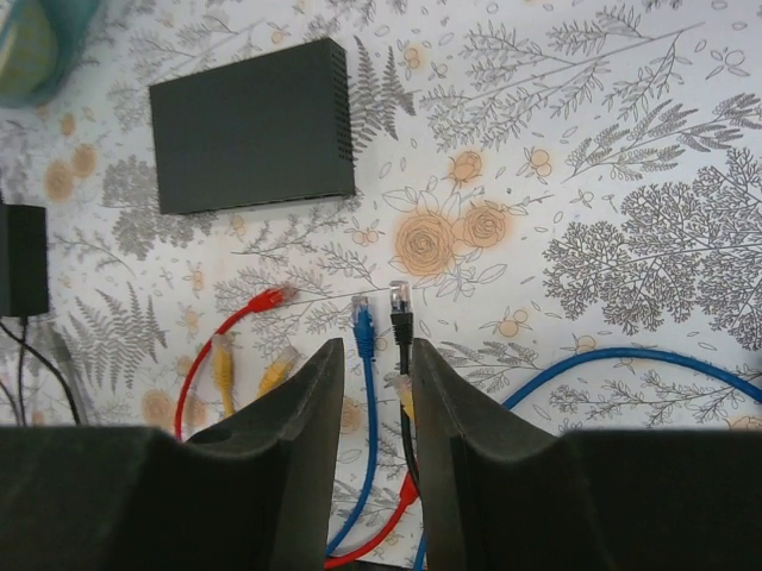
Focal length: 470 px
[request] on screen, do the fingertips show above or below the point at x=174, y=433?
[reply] Above
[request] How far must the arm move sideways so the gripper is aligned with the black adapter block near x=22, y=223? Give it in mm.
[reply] Left 334 mm
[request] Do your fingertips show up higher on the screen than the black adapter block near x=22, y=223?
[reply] No
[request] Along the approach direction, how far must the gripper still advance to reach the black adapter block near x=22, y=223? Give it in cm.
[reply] Approx. 24.2 cm
